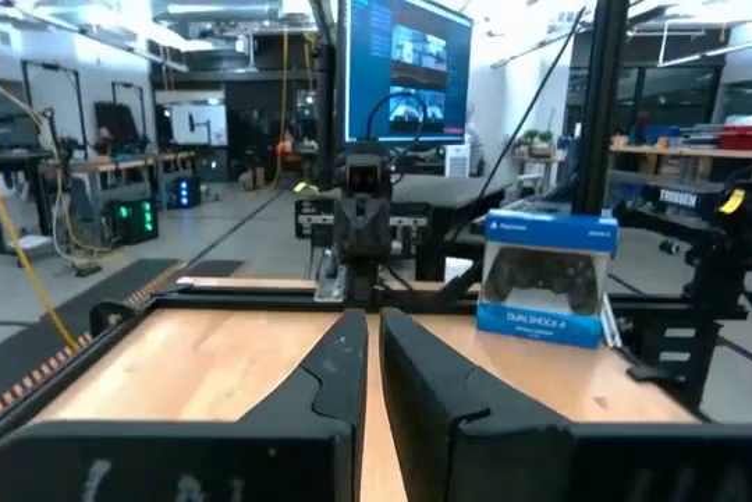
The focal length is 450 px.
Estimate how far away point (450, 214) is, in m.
1.072
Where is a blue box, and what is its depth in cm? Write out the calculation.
Position in the image: (550, 250)
Endpoints: (541, 339), (552, 215)
Span in the image = sqrt((552 - 541)^2 + (339 - 215)^2) = 124 px
Real span ≈ 18.4 cm
Depth = focal length * real span / span in the image = 450 * 18.4 / 124 = 66.8 cm
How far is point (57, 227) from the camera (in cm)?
441.6
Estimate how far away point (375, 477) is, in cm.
40.6
